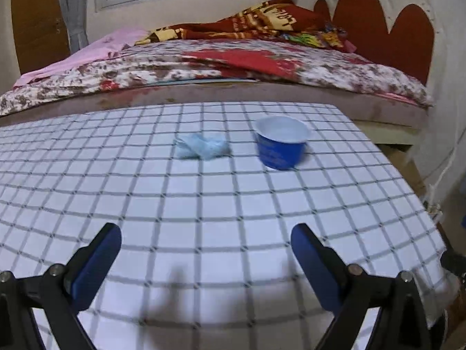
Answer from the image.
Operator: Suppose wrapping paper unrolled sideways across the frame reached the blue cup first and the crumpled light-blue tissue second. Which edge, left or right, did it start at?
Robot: right
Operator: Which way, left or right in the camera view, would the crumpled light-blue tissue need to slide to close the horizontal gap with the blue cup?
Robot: right
